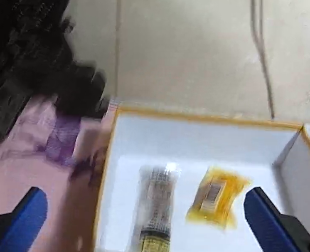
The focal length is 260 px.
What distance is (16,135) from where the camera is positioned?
0.455 meters

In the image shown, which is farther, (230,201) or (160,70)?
(160,70)

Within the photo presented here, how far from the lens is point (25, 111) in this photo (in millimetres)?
495

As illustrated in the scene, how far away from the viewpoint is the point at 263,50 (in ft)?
1.589

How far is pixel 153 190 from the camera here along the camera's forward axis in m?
0.413

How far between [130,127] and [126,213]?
136 mm

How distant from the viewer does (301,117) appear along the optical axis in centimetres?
59.9

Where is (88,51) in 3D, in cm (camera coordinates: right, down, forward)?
(-14.0, -15.5, 50.9)

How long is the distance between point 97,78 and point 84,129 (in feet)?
0.355

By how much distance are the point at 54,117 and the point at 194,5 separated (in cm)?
36.0

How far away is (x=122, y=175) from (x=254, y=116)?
0.369 meters

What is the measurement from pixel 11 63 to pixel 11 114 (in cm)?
10.4

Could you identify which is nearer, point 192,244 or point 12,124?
point 192,244

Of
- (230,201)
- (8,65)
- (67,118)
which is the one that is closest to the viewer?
(230,201)

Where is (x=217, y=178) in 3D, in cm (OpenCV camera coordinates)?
(10.2, 8.6, 40.4)

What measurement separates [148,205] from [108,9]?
0.359m

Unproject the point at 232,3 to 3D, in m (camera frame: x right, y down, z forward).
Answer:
(0.147, -0.226, 0.424)

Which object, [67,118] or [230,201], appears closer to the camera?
[230,201]

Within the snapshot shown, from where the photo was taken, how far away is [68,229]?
1.137ft

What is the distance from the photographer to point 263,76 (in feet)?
1.727

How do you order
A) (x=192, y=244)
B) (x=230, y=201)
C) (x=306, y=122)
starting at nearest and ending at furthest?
(x=192, y=244) → (x=230, y=201) → (x=306, y=122)

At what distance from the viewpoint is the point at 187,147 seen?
1.428ft

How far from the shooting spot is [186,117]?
0.390m
